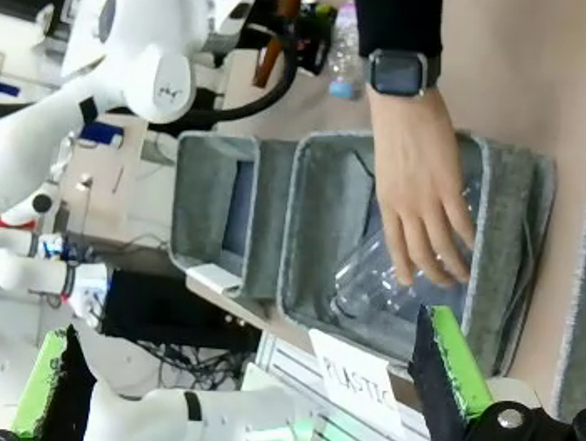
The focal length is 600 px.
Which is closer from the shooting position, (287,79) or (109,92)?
(109,92)

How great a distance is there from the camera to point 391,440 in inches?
32.62

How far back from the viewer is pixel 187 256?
1012 mm

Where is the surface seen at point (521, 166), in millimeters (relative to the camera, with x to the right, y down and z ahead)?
(200, -45, 505)

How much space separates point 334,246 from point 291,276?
6.7cm

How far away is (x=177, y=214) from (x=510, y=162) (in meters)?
0.63

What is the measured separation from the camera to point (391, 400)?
1.879ft

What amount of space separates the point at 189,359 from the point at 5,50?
173.57 inches

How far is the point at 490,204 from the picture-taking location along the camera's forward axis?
0.48m

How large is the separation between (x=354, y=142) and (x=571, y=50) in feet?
0.84

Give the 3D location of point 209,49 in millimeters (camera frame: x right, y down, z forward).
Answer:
(-108, -225, 777)

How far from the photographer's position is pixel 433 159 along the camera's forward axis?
0.48 metres

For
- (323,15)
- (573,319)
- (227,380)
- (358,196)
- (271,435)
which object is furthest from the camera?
(227,380)

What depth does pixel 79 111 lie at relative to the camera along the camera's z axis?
762 mm

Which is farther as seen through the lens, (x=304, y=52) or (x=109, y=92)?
(x=304, y=52)

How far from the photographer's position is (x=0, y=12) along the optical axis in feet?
16.80

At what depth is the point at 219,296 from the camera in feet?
3.04

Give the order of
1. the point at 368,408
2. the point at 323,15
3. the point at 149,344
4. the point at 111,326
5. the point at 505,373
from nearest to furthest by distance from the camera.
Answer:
the point at 505,373 → the point at 368,408 → the point at 323,15 → the point at 111,326 → the point at 149,344

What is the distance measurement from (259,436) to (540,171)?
0.66m

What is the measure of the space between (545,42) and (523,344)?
0.29 meters

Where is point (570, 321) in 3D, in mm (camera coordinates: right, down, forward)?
(196, 72, 398)

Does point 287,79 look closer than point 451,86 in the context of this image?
No

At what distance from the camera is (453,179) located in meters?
0.49
